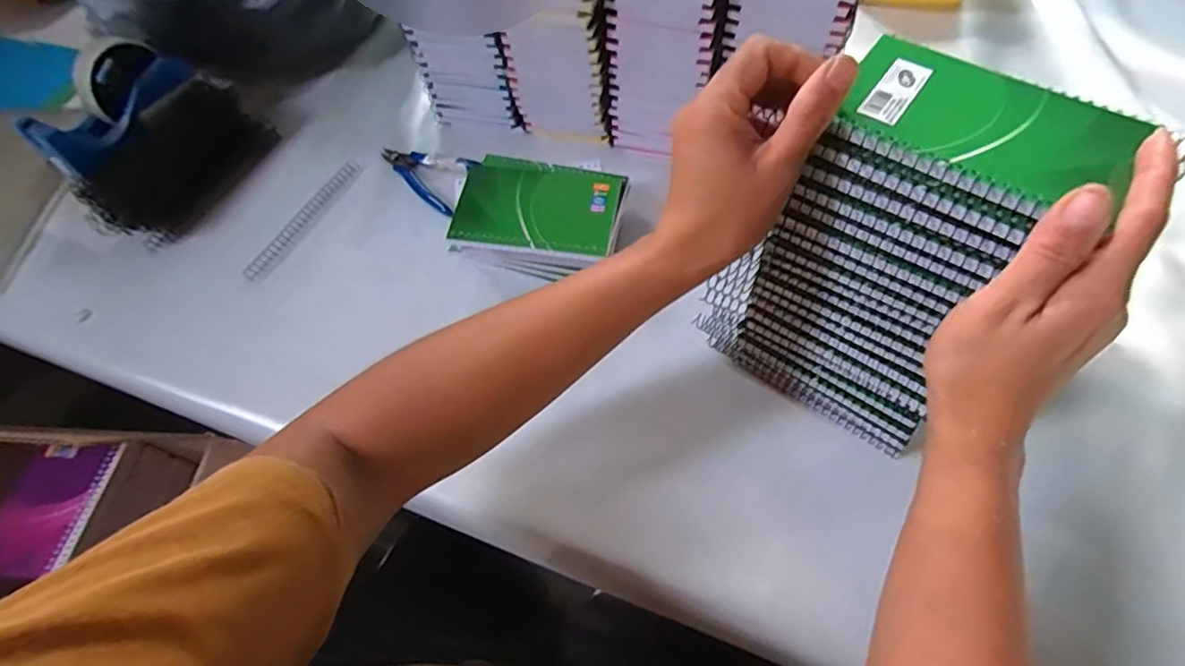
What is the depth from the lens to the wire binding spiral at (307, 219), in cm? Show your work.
Edge pixels: (356, 162), (248, 280)
True size across the view ≈ 15.4 cm
Size in the image = √((356 − 248)² + (280 − 162)²) = 160 px
Focal length ≈ 570 px
Distance from the camera = focal length × true size / size in the image = 570 × 15.4 / 160 = 54.9 cm
